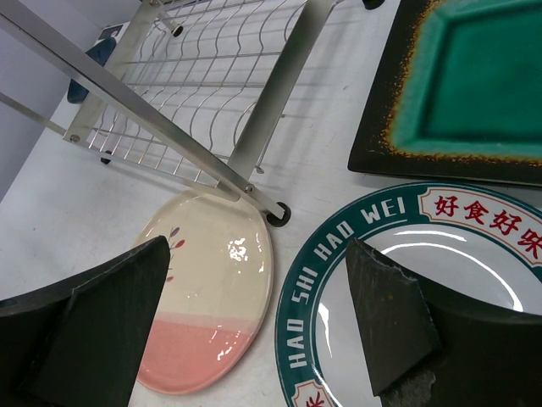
[request] Would the centre of the photo get closer to the teal plate at x=454, y=103 if the teal plate at x=454, y=103 were nudged slightly rightward?
[reply] No
[request] If this image were projected onto a see-through screen, is the teal plate at x=454, y=103 on the right or left for viewers behind the screen?
[reply] Left
